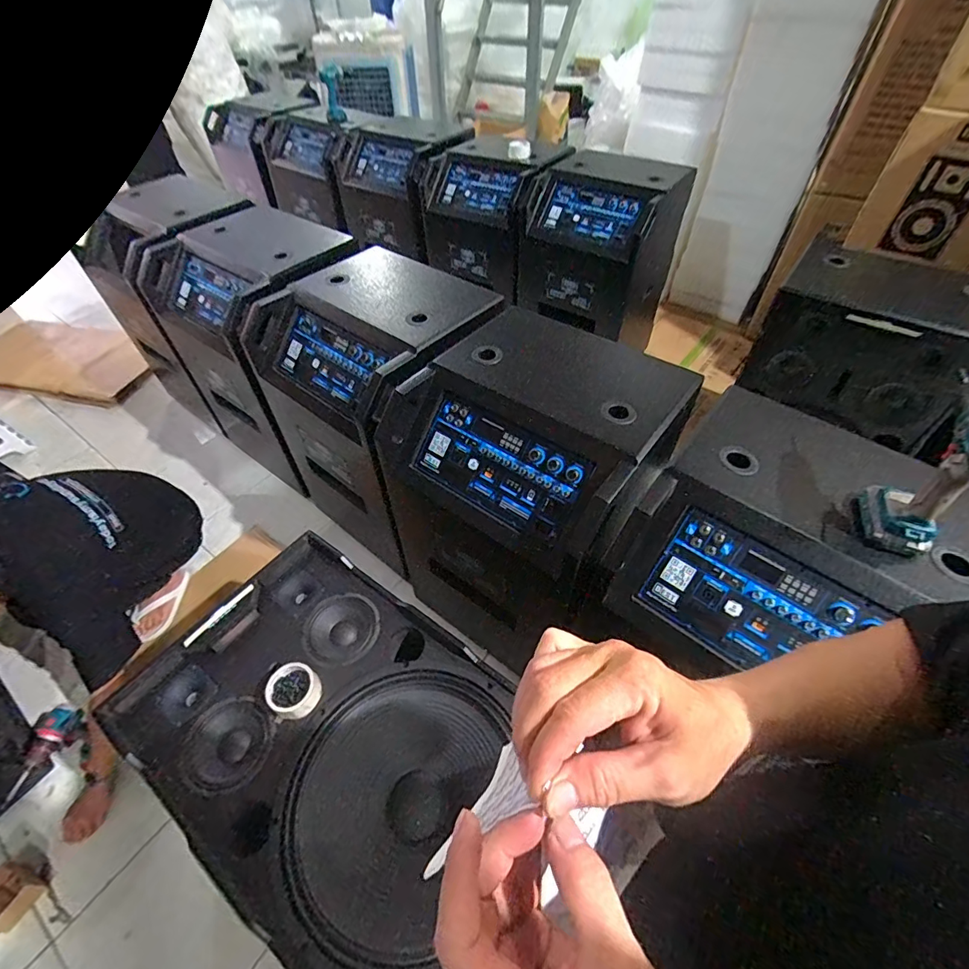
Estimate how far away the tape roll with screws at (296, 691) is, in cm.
89.2
